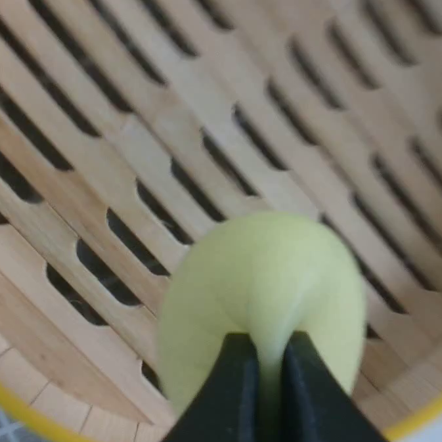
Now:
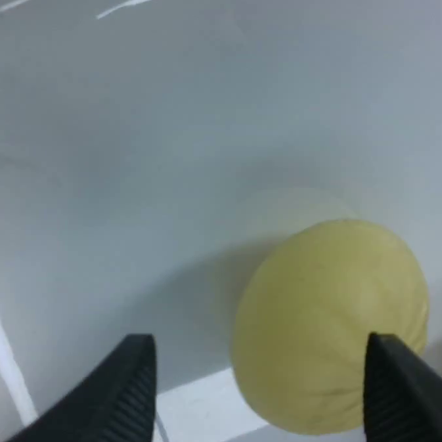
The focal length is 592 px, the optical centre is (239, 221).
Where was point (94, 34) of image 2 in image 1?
out of view
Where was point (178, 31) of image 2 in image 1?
out of view
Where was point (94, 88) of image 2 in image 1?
out of view
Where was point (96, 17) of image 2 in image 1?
out of view
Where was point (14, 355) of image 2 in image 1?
out of view
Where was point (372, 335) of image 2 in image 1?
on the gripper
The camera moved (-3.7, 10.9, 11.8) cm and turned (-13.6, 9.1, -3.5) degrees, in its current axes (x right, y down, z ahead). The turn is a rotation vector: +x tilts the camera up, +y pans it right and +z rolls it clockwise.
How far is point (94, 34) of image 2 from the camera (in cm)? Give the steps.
Match in image 1: out of view, so can't triangulate
Depth by eye ≈ 13.4 cm
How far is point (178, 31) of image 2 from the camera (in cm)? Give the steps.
Match in image 1: out of view, so can't triangulate
Depth by eye ≈ 14.1 cm
